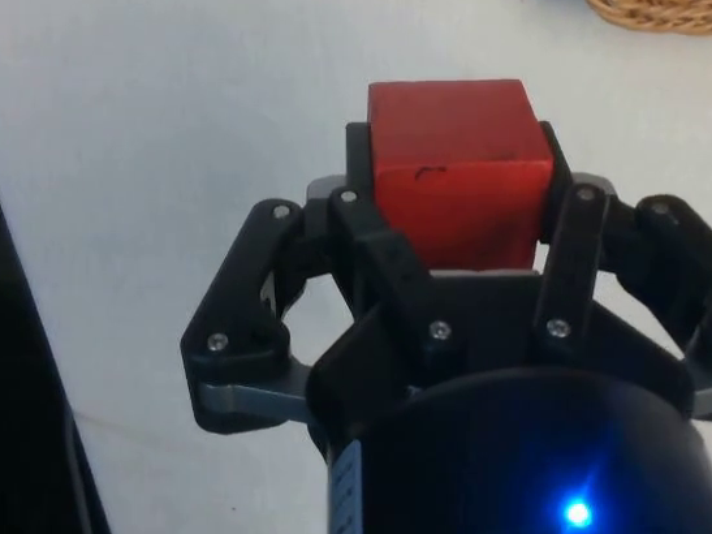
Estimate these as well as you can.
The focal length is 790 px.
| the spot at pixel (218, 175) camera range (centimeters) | 52.0 |
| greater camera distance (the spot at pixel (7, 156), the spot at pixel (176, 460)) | spot at pixel (176, 460) |
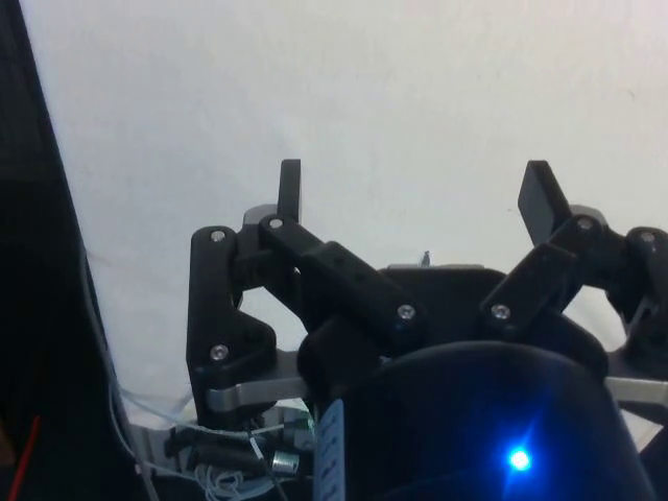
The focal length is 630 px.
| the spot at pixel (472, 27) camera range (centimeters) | 54.7 |
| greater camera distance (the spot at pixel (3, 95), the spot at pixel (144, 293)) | spot at pixel (3, 95) |
